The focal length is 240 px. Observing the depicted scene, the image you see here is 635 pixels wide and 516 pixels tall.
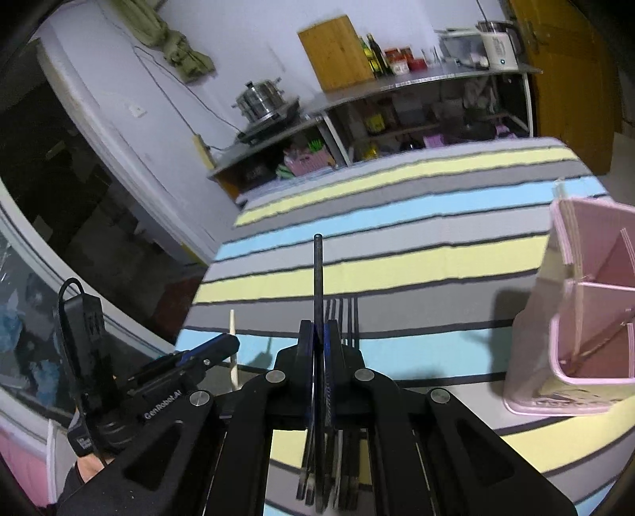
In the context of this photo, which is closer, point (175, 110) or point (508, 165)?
point (508, 165)

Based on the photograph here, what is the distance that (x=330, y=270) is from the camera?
327mm

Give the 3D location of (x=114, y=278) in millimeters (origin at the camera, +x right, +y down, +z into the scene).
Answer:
(-2469, 147, 2252)

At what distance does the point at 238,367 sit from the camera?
295 mm

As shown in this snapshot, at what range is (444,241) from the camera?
0.27 meters

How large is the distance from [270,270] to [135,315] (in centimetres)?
264.0

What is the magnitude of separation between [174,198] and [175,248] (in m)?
0.85

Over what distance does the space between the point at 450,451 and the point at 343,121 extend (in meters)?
1.43

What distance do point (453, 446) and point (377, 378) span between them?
3.7 centimetres

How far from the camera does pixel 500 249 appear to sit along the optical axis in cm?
22.1

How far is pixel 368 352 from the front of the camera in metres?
0.23

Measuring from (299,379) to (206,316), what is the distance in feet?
1.21

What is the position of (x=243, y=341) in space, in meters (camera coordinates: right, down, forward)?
(-0.100, 0.105, 0.319)

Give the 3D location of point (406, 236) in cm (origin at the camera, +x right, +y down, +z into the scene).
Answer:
(11.8, -3.8, 30.0)

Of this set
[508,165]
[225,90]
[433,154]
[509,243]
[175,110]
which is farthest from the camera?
[225,90]

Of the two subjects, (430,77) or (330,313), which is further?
(430,77)

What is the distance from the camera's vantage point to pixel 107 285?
2133 mm

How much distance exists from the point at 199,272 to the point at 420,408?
2113 mm

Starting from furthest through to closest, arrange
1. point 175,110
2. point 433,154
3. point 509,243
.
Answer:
point 175,110, point 433,154, point 509,243

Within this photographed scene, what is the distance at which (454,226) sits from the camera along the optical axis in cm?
27.1

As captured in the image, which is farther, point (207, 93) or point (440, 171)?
point (207, 93)

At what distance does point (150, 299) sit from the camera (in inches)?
85.25

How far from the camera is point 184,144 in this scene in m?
1.09
